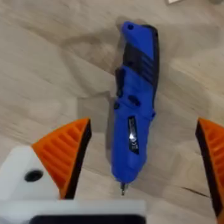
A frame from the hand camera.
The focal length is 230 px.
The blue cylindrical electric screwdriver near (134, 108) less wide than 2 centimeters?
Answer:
no
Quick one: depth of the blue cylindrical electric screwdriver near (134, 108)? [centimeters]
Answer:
about 27.8 centimeters
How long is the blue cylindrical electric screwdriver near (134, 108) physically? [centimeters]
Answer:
about 19.7 centimeters
